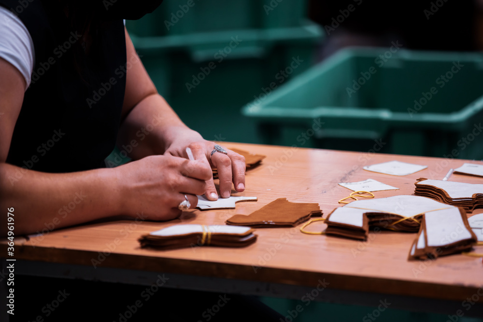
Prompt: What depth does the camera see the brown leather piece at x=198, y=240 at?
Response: 36.4 inches

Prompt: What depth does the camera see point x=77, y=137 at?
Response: 43.5 inches

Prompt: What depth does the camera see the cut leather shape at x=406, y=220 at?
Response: 37.8 inches

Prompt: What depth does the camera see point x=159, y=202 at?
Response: 38.7 inches

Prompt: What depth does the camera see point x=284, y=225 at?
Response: 38.4 inches

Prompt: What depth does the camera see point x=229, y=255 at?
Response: 35.3 inches

